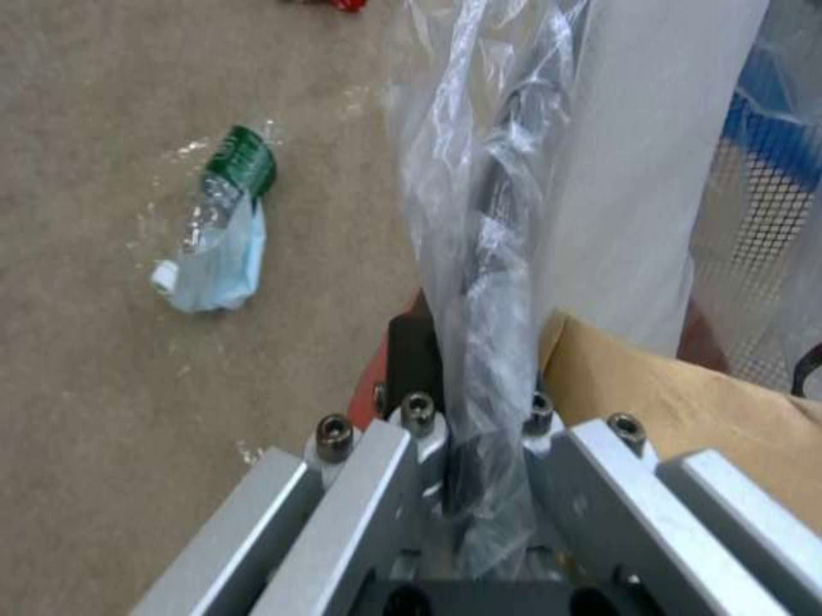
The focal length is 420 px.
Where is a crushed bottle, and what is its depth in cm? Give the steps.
Location: (225, 218)
Opposite edges: (192, 208), (264, 244)
Span in pixels = sqrt((264 - 192)^2 + (244 - 208)^2) = 80 px
True span ≈ 7.6 cm
Distance = focal length * true span / span in pixels = 420 * 7.6 / 80 = 39.9 cm
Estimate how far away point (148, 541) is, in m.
0.344
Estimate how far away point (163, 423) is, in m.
0.377
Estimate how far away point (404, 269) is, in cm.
51.1
